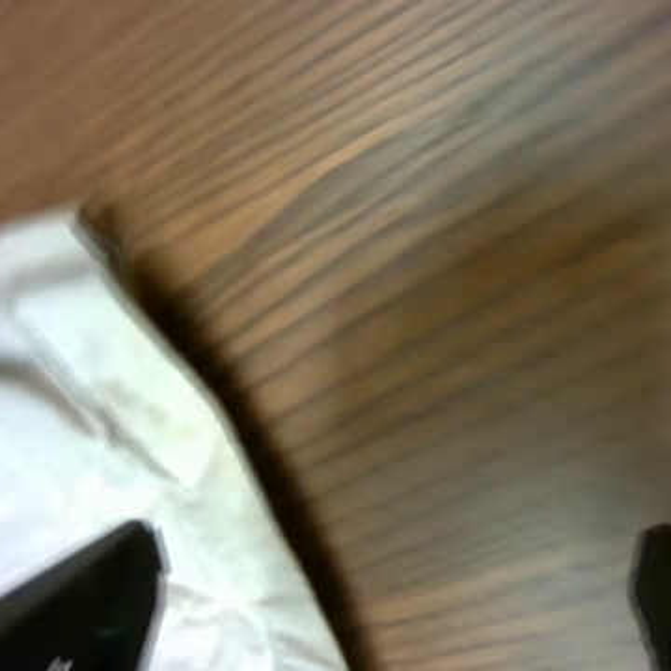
<question>How much do the fingers need to go left or right to get in line with the garment at pixel (19, 427)?</question>
<answer>The lateral offset of the garment at pixel (19, 427) from the gripper fingertips is 12.3 cm left.</answer>
<question>Forward distance along the gripper's axis, fingertips to the garment at pixel (19, 427)?</question>
<answer>The axial distance from the jaws to the garment at pixel (19, 427) is 9.2 cm.</answer>
